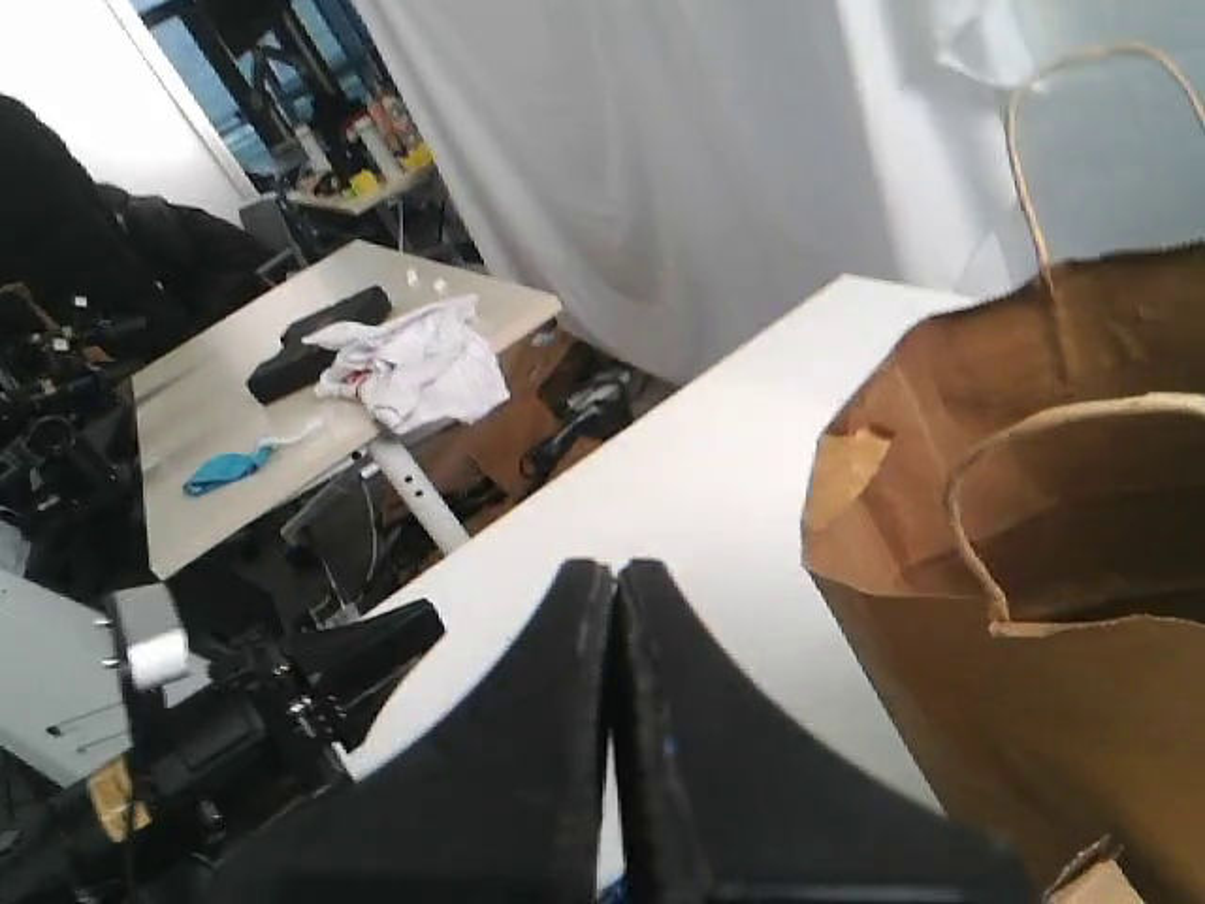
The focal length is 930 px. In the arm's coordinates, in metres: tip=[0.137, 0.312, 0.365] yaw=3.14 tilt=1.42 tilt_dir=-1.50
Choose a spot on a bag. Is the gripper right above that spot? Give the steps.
Bag: pixel (1055, 639)
Spot straight below the gripper: below the picture
Gap right in the picture: about 0.070 m
Gap up in the picture: about 0.093 m
Picture right, in the arm's axes = (cos(yaw), sin(yaw)) = (cos(3.14), sin(3.14)) = (-1.000, 0.002)
Picture up, in the arm's axes = (-sin(yaw), cos(yaw)) = (-0.002, -1.000)
Move = gap right * picture right + gap up * picture up = 0.070 * (-1.000, 0.002) + 0.093 * (-0.002, -1.000) = (-0.070, -0.093) m
Target = tip + move = (0.137, 0.312) + (-0.070, -0.093) = (0.067, 0.219) m
Length of the move = sqrt((-0.070)^2 + (-0.093)^2) = 0.116 m
Lined up (within 0.02 m)? 0.116 >= 0.02, so no
